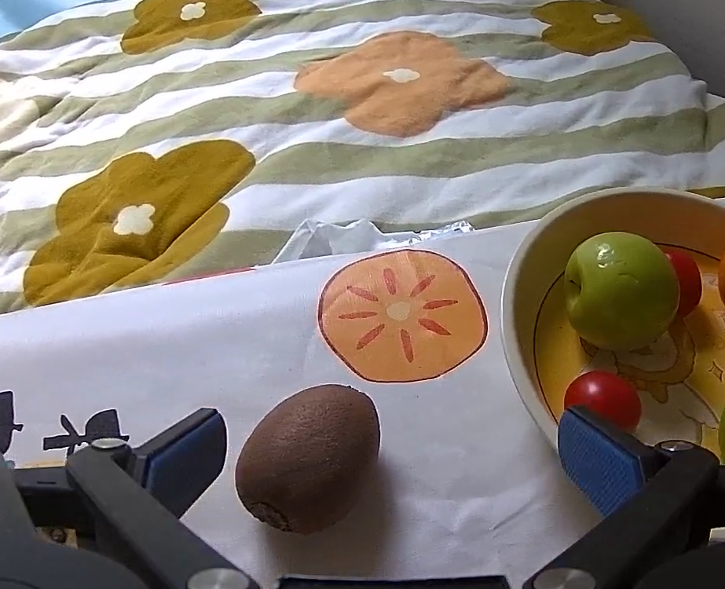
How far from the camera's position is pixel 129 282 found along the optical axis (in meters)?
0.57

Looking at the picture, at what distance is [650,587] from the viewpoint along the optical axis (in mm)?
57

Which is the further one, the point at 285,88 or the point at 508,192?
the point at 285,88

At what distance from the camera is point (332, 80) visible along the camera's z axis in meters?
0.79

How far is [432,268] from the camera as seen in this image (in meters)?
0.32

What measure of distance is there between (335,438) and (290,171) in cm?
48.8

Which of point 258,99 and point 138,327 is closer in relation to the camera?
point 138,327

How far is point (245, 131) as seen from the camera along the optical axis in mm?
720

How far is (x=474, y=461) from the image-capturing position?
243mm

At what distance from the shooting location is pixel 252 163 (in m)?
0.68

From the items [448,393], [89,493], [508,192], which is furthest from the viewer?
[508,192]

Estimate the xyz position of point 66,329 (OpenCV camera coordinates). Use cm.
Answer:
(-16.6, 2.0, 29.9)

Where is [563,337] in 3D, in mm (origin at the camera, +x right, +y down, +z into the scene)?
(98, 21, 275)

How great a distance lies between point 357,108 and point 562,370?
56.5cm

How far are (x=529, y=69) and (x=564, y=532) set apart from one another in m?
0.76

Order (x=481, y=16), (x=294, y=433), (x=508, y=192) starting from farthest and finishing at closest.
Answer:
(x=481, y=16) > (x=508, y=192) > (x=294, y=433)

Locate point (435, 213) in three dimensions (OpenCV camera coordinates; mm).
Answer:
(78, -87, 618)

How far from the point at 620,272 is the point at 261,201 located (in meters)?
0.45

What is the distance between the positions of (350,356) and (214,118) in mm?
568

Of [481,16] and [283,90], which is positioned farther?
[481,16]

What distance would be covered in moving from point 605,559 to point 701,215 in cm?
29.5

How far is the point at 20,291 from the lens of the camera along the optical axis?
0.59 m

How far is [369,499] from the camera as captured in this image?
0.23 m
